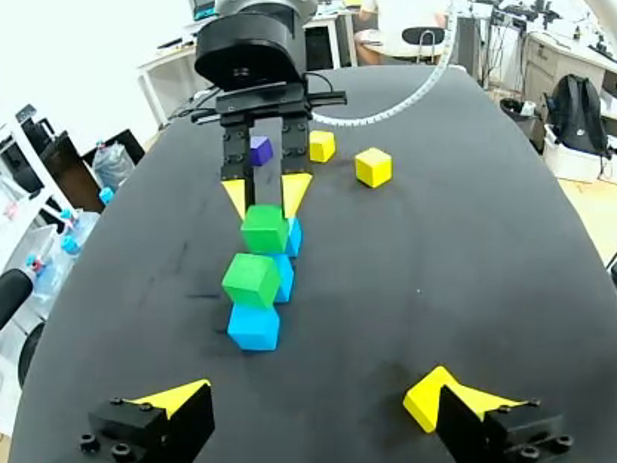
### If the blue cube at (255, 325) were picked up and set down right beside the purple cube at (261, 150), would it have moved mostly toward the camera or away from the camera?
Away from the camera.

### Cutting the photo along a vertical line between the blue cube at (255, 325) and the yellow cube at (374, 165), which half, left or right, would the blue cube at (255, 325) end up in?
Left.

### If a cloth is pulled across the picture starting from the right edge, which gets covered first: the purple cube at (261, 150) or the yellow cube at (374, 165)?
The yellow cube.

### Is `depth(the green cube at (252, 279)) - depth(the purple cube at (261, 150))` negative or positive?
Negative.

